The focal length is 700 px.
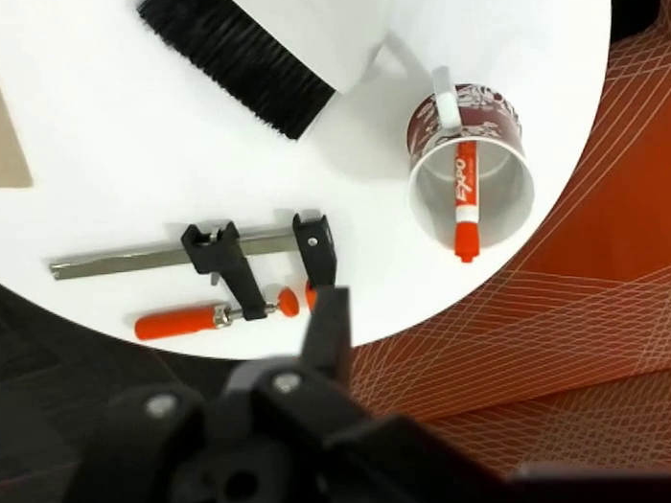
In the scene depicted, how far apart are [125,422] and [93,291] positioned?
0.589m

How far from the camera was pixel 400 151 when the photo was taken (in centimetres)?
56.2

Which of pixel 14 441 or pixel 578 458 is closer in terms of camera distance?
pixel 578 458

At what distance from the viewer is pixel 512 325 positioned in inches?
41.18

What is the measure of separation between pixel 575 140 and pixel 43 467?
189.0cm

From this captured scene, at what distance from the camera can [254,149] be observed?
22.42 inches

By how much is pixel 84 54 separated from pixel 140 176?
105 millimetres

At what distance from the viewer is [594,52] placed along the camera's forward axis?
0.508 m

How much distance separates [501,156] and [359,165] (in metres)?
0.114

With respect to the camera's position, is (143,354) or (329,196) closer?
(329,196)

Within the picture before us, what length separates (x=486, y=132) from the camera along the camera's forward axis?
459 millimetres

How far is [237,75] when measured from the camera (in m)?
0.512

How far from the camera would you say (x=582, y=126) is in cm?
54.4

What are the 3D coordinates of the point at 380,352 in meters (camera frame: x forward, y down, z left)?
(1.098, 0.157, -0.071)

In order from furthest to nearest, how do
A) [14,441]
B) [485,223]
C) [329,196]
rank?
1. [14,441]
2. [329,196]
3. [485,223]

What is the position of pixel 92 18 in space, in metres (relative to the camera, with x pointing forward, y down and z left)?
(0.516, -0.166, 0.171)

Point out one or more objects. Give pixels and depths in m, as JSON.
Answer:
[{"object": "round white table", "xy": [113, 135], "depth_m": 0.571}, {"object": "clamp", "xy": [236, 274], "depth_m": 0.619}, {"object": "orange marker", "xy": [465, 184], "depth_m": 0.439}, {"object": "red mug", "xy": [490, 116], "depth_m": 0.488}]

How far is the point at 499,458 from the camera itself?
1103 mm
